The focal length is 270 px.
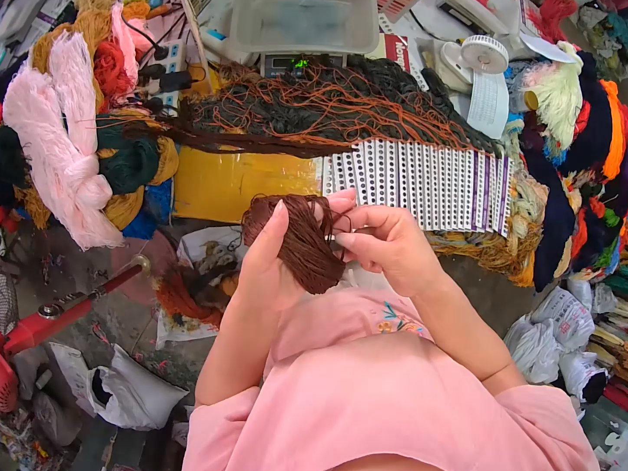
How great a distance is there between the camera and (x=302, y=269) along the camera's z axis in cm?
23.3

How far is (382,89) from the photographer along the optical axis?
1.678 feet

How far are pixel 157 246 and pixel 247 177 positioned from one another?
2.531 feet

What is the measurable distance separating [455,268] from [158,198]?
142.3 centimetres

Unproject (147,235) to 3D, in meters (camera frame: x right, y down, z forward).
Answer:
(-0.376, -0.001, 0.523)

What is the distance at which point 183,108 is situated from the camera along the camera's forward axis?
19.31 inches

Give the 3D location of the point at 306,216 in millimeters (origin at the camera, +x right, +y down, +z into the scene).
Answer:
(-7, -16, 227)

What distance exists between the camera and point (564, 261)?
64.9 centimetres

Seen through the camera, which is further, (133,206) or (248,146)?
(248,146)

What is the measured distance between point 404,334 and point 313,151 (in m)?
0.421

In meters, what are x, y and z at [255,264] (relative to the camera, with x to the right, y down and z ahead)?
(-0.047, 0.023, 0.212)

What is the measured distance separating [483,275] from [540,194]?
2.899 feet

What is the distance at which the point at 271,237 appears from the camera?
0.208 metres

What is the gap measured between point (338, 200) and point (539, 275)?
86.6cm

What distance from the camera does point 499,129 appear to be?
57.4 centimetres

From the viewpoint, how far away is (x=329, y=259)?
9.71 inches

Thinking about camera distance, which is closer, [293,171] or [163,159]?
[163,159]

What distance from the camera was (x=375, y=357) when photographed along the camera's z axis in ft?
0.848

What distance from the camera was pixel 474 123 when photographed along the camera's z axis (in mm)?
591

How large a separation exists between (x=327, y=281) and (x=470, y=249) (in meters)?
0.582
